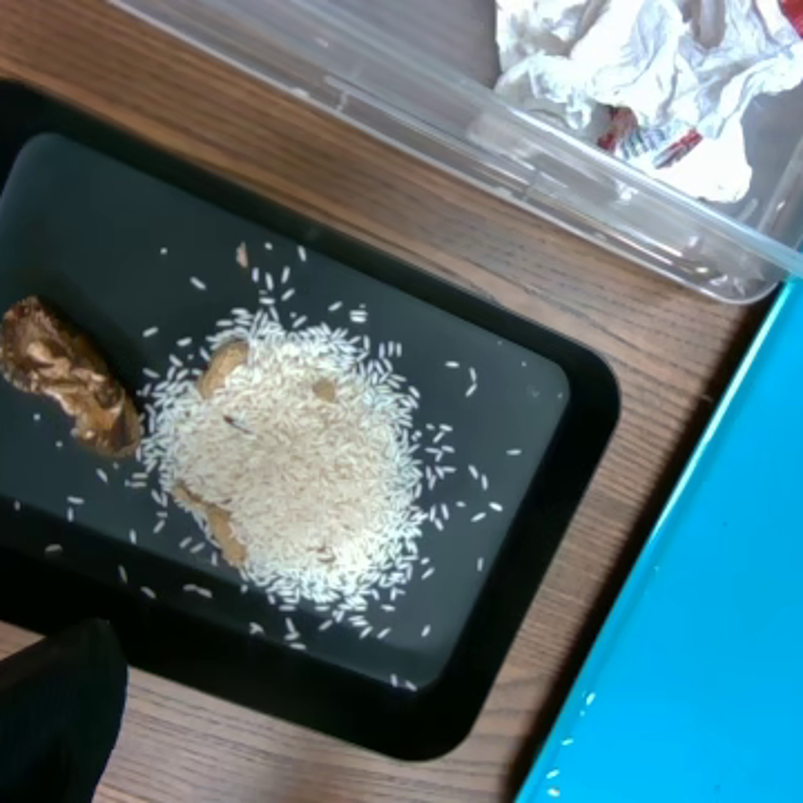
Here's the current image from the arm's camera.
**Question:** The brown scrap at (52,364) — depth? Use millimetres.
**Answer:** 273 millimetres, roughly.

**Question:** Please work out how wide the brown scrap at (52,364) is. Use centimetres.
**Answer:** Around 2.5 centimetres, I'd say.

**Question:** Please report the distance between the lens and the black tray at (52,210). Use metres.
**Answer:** That's 0.286 metres.

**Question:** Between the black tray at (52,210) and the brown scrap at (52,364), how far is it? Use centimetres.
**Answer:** My estimate is 6.4 centimetres.

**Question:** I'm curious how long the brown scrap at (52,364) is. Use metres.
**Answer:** Around 0.065 metres, longest side.

